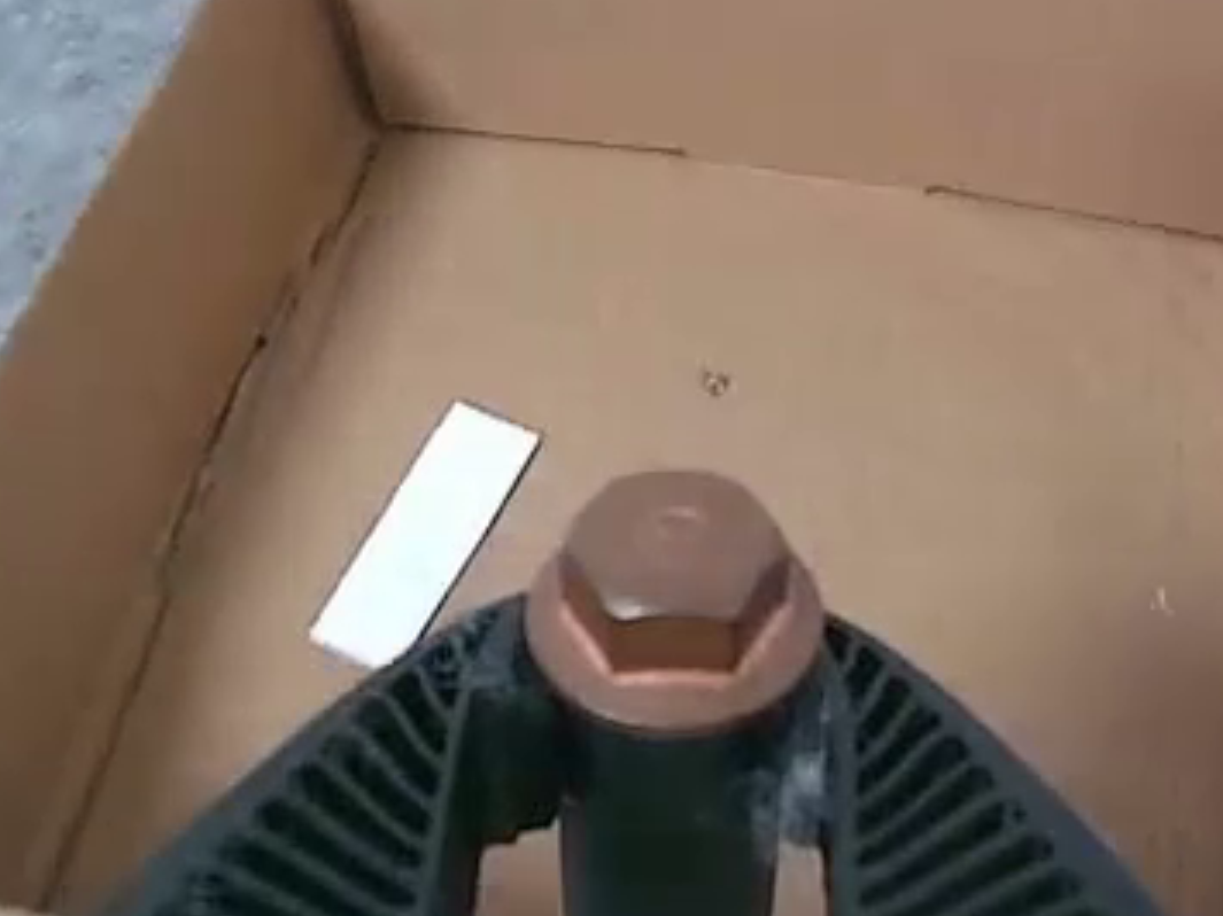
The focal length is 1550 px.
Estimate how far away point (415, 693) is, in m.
0.12
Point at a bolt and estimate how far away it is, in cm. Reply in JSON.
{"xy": [673, 590], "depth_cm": 11.3}
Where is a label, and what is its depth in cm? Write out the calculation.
Location: (422, 532)
Endpoints: (348, 660), (500, 418)
Apparent size = sqrt((500 - 348)^2 + (660 - 418)^2) = 286 px
Physical size: about 5.3 cm
Depth = focal length * physical size / apparent size = 1550 * 5.3 / 286 = 28.7 cm
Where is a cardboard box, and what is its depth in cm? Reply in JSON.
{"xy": [794, 80], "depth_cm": 30.3}
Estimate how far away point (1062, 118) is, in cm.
29.5
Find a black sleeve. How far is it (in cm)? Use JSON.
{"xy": [659, 866], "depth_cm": 12.3}
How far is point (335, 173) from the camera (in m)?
0.32
